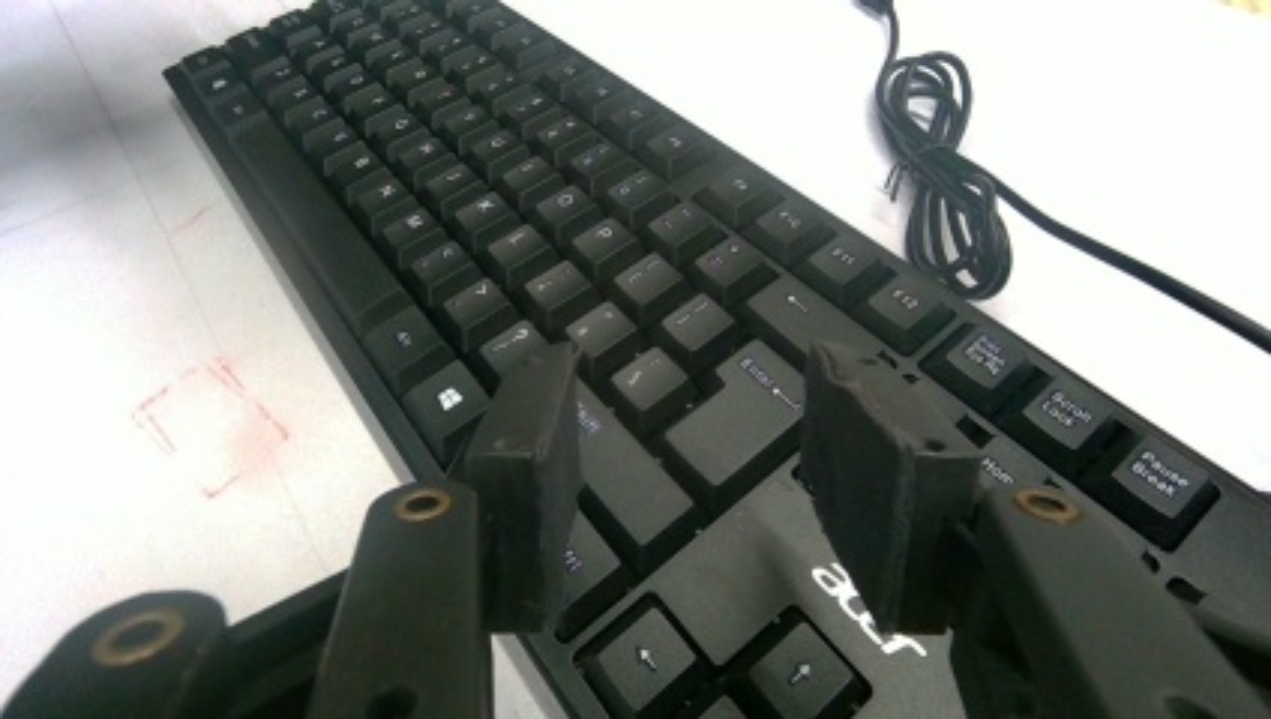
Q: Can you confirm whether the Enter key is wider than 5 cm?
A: No.
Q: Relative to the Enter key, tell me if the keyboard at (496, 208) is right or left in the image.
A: Left.
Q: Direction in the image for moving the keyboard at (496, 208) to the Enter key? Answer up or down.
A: Down.
